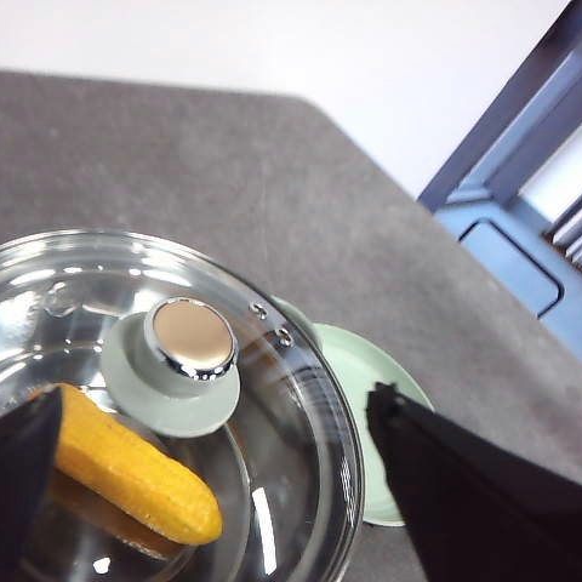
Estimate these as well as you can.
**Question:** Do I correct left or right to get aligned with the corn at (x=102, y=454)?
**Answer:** For the corn at (x=102, y=454), it's left.

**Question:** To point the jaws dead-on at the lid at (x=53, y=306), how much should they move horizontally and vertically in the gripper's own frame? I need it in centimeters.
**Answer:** Move the gripper 9.9 centimeters left and 5.3 centimeters down.

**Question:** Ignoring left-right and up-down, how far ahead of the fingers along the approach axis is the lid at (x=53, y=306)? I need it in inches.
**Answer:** Around 7.6 inches forward.

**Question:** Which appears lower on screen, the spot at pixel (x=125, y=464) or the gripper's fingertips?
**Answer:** In the shot, the spot at pixel (x=125, y=464) appears lower than the gripper's fingertips.

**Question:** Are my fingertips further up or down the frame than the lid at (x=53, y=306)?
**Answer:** In the frame, the fingertips appear further down.

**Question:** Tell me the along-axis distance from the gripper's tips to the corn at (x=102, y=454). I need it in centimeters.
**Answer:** That'd be 13.1 centimeters.

